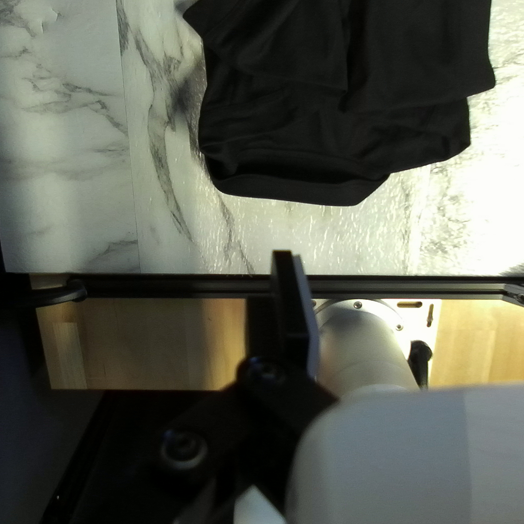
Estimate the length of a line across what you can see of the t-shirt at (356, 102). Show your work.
Actual span ≈ 24.8 cm
Edges: (202, 102), (466, 102)
Span in pixels = 466 - 202 = 264 px
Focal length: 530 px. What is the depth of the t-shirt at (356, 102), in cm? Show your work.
Distance from the camera = focal length * actual span / span in pixels = 530 * 24.8 / 264 = 49.8 cm
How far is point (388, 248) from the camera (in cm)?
57.0
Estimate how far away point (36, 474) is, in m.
0.736
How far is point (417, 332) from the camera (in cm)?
61.2
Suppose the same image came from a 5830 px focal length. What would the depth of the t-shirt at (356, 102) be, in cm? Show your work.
Distance from the camera = focal length * actual span / span in pixels = 5830 * 24.8 / 264 = 547.7 cm
